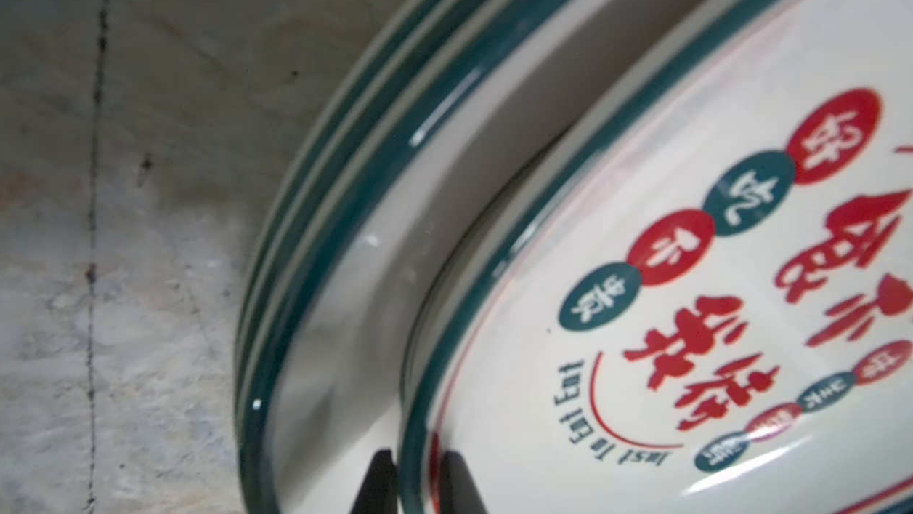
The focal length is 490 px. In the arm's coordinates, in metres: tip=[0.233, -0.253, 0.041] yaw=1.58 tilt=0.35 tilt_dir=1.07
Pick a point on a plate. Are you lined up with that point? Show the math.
Plate: pixel (731, 352)
Spot straight below the gripper: (408, 463)
Error right in the image: about 0.086 m
Error up in the image: about -0.007 m, ignoring height (the point only appears above the landing spot because of the viewpoint)
Image right, in the arm's axes = (cos(yaw), sin(yaw)) = (cos(1.58), sin(1.58)) = (-0.009, 1.000)
Image up, in the arm's axes = (-sin(yaw), cos(yaw)) = (-1.000, -0.009)
Move = error right * image right + error up * image up = 0.086 * (-0.009, 1.000) + (-0.007) * (-1.000, -0.009) = (0.006, 0.086) m
Target = tip + move = (0.233, -0.253) + (0.006, 0.086) = (0.239, -0.167) m
Distance to move = sqrt(0.006^2 + 0.086^2) = 0.086 m
Lined up (within 0.02 m)? 0.086 >= 0.02, so no
